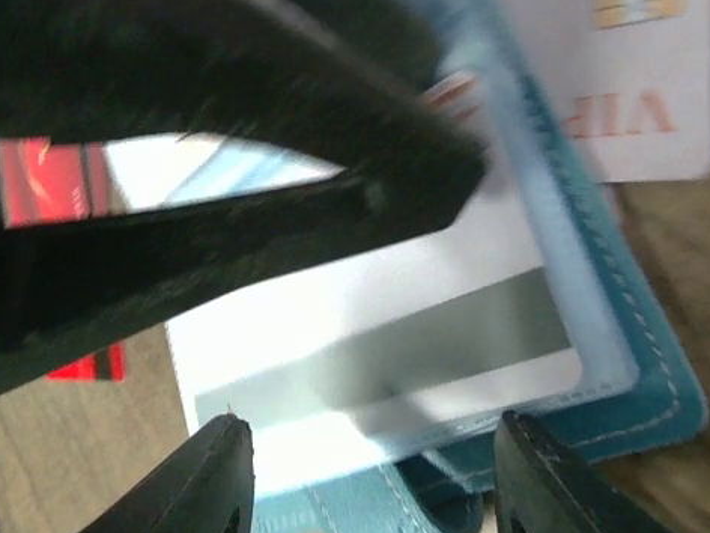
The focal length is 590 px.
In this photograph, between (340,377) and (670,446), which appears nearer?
(670,446)

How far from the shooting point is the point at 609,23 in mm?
85

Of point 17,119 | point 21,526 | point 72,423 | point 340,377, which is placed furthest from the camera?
point 21,526

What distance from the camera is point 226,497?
0.085 metres

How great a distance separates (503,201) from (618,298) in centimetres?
2.2

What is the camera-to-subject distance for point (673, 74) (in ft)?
0.266

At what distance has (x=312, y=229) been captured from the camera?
0.254 feet

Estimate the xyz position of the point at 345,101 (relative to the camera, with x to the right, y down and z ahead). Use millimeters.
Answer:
(-1, -17, 61)

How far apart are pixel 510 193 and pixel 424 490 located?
0.052 m

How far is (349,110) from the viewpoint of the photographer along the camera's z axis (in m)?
0.062

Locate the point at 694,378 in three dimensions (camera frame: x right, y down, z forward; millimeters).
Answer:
(47, 15, 81)

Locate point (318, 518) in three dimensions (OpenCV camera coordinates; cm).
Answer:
(-0.7, 4.7, 11.1)

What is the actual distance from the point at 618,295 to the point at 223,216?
57 mm

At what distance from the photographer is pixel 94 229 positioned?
7.6 cm

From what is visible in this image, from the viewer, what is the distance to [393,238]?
8.4cm

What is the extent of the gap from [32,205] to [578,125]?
188 millimetres

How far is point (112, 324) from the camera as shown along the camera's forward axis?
74 millimetres

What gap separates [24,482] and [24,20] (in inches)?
9.22

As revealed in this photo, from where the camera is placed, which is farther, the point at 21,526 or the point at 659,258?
the point at 21,526

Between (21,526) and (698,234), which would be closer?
(698,234)

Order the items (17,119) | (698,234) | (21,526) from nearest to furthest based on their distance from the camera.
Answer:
(17,119)
(698,234)
(21,526)

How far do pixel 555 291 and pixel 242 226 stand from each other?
0.153ft

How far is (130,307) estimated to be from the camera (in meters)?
0.073
